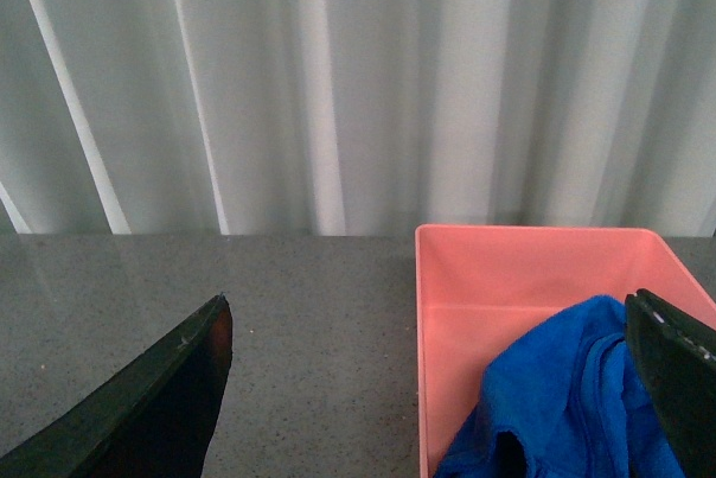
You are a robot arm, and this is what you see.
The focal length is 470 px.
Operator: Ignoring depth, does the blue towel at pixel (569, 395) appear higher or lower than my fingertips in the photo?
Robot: Lower
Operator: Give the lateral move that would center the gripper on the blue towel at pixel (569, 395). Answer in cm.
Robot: Right 14.4 cm
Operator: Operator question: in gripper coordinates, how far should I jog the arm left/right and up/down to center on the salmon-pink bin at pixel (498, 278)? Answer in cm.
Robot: Right 12.2 cm; down 26.7 cm
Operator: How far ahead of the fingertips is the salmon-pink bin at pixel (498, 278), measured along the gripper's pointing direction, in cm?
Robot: 33.3 cm
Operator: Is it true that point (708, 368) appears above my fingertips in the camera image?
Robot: No
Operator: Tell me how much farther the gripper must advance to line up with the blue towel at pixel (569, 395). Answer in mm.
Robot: 172 mm
